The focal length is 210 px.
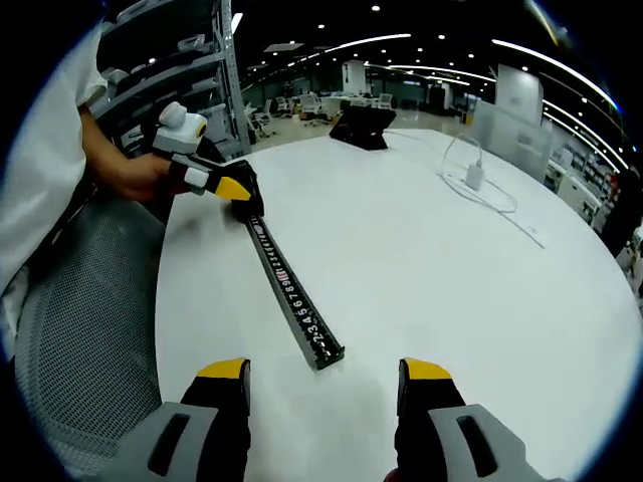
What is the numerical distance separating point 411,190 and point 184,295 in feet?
1.302

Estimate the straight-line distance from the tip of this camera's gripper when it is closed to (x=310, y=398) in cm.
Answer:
5.4

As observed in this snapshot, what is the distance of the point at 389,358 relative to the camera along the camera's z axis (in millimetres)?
158

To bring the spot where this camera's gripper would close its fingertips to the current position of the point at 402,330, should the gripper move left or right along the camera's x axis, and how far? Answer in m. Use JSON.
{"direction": "right", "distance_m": 0.067}

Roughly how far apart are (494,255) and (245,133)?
3.522 ft

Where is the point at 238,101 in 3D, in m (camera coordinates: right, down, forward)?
(-0.404, -0.719, 0.746)

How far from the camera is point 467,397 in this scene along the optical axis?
121mm

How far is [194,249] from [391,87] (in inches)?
238.93

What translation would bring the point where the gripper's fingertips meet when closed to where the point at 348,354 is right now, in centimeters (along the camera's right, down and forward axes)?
(1.6, 2.2, 3.8)

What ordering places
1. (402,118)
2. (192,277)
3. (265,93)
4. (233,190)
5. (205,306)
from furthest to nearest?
(265,93) > (402,118) > (233,190) > (192,277) > (205,306)

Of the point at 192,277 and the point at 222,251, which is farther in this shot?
the point at 222,251

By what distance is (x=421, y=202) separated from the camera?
32.8cm

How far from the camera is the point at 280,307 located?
0.200 m

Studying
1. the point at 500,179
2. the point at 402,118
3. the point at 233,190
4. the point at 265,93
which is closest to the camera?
the point at 233,190

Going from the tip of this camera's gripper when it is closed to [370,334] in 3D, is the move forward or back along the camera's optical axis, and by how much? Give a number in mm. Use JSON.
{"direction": "forward", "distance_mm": 50}

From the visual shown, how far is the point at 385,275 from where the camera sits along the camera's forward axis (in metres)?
0.223

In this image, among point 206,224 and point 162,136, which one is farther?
point 206,224

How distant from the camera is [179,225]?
32.2 centimetres

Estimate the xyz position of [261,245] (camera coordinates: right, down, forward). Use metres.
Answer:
(-0.076, -0.011, 0.250)

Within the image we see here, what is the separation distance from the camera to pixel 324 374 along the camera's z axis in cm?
15.3

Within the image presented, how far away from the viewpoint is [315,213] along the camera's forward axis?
0.311 metres

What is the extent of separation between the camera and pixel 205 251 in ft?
0.870

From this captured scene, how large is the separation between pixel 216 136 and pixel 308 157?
84.9cm

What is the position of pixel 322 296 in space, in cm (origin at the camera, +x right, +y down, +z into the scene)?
(-0.3, 4.1, 20.8)

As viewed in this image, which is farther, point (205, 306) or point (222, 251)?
point (222, 251)

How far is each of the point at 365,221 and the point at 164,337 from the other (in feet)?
0.968

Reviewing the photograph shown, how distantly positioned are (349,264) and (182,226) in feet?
0.985
